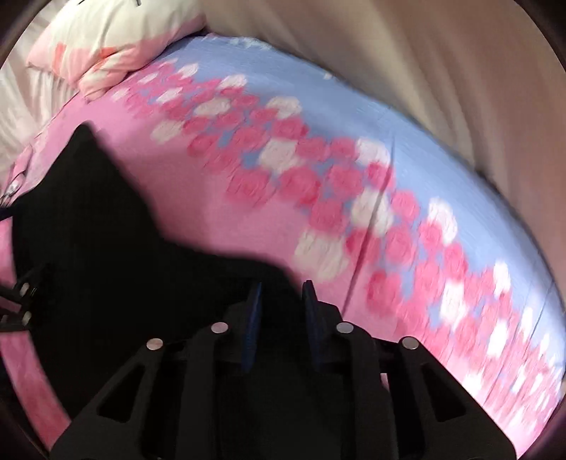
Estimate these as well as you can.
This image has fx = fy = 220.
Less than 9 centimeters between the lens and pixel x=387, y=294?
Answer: No
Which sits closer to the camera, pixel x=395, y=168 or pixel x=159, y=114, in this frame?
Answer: pixel x=395, y=168
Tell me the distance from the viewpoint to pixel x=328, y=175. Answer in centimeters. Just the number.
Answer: 18.5
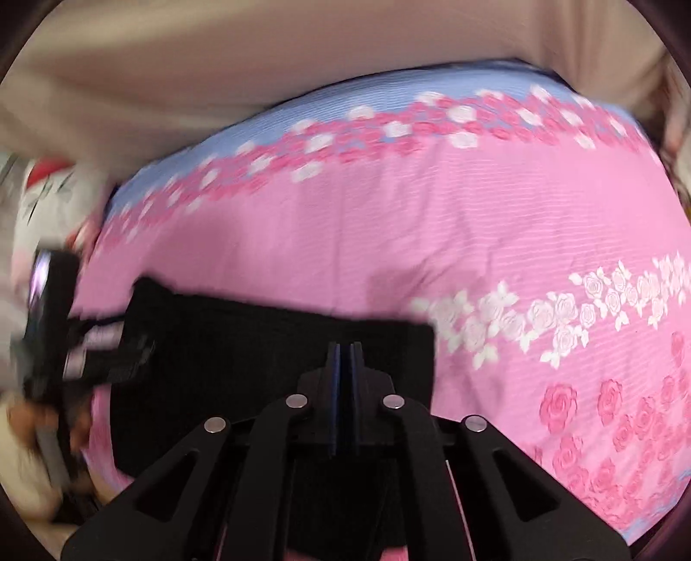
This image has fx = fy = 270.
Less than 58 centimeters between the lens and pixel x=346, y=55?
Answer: Yes
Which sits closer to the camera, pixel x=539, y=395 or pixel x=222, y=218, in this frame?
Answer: pixel x=539, y=395
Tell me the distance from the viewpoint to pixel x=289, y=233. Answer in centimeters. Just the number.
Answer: 25.0
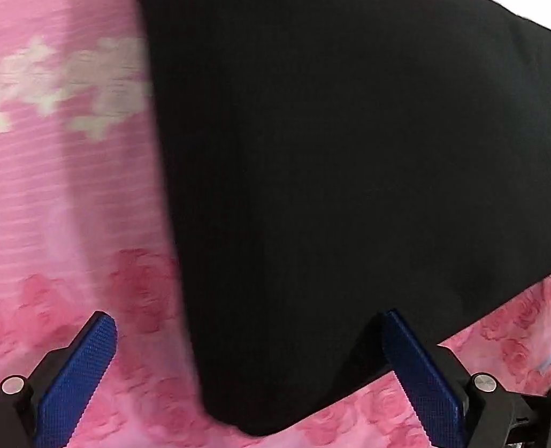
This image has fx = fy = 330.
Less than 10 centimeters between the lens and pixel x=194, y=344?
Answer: No
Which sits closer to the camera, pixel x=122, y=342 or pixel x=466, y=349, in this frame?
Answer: pixel x=122, y=342
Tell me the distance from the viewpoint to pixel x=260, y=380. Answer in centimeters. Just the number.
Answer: 12.4
